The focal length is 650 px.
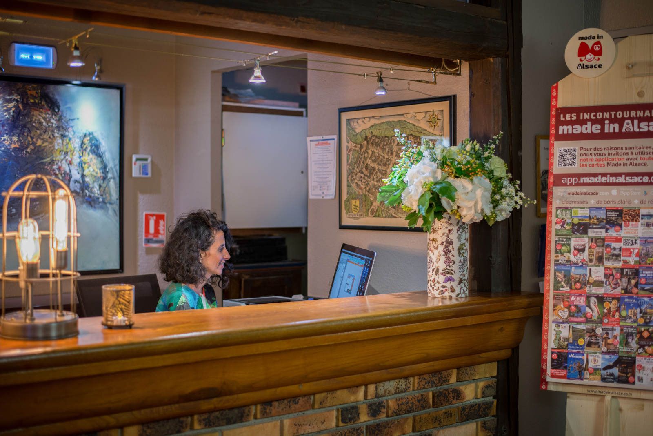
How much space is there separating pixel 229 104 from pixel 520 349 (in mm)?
3448

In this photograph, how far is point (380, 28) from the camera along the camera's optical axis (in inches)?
102

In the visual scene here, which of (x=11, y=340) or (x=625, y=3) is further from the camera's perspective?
(x=625, y=3)

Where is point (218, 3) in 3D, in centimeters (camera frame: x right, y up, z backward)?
(-36, 71, -217)

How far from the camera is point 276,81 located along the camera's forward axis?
21.5 ft

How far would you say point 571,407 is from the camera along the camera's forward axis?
2.94 m

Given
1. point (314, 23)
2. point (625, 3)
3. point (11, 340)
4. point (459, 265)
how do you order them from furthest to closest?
point (625, 3), point (459, 265), point (314, 23), point (11, 340)

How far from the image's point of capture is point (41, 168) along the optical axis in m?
4.71

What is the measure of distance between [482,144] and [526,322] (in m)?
0.87

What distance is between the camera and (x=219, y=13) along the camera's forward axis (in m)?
2.19

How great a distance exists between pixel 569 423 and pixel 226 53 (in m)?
3.38

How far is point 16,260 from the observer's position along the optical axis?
465 centimetres

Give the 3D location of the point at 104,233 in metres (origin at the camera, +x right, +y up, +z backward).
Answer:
(-1.69, -0.12, -4.98)

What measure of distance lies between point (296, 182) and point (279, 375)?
4.01 meters

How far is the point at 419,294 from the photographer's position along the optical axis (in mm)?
2951

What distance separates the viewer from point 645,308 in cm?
278

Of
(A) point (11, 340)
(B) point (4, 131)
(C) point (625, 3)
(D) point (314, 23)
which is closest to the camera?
(A) point (11, 340)

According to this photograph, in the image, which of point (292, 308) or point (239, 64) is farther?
point (239, 64)

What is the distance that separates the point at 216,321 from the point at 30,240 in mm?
641

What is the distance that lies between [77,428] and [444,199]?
5.29 ft

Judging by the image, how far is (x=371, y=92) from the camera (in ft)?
12.7

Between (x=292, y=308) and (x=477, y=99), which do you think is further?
(x=477, y=99)

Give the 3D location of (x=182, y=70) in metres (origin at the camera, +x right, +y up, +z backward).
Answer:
(-1.16, 1.18, -5.25)
